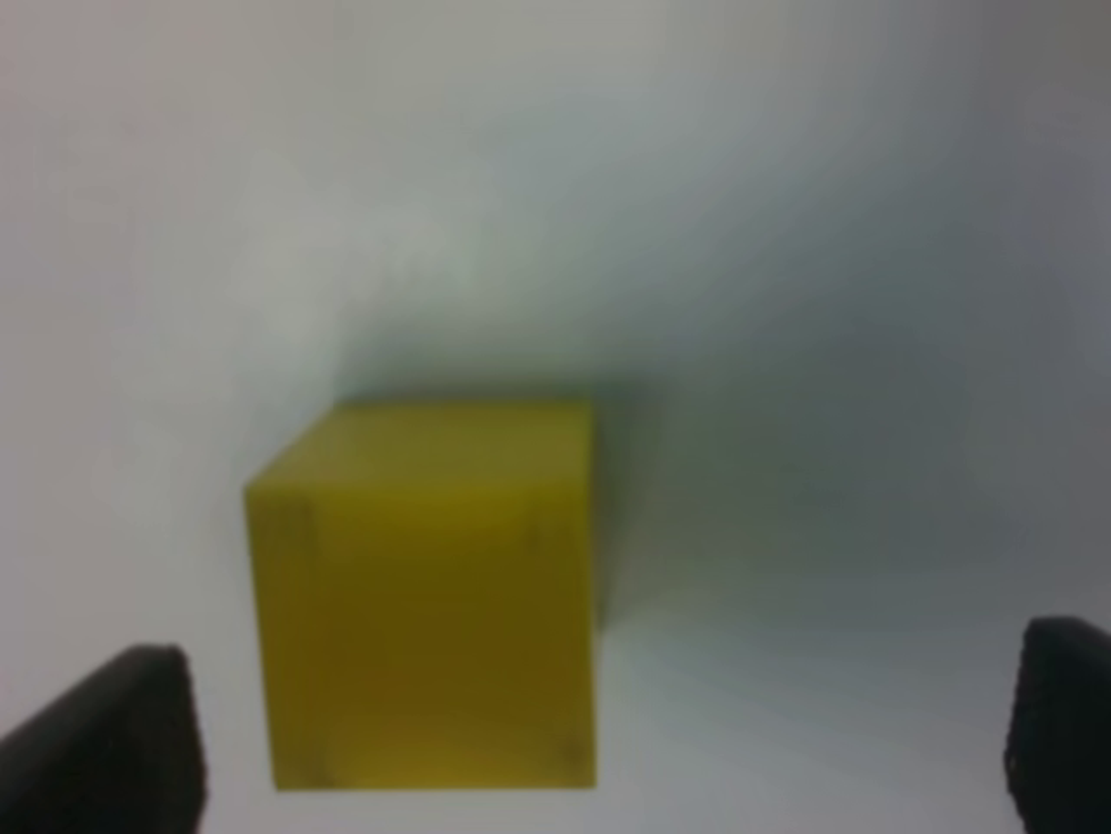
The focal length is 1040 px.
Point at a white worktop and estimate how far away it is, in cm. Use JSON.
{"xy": [782, 261], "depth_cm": 14.5}
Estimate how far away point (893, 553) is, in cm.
15.4
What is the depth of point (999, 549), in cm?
15.5
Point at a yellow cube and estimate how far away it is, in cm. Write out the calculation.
Pixel: (426, 598)
Edge pixels: (255, 597), (593, 594)
Apparent span = √((593 - 255)² + (597 - 594)²) = 338 px
Physical span ≈ 4.0 cm
Distance = focal length × physical span / apparent span = 1040 × 4.0 / 338 = 12.3 cm
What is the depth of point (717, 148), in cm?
14.2
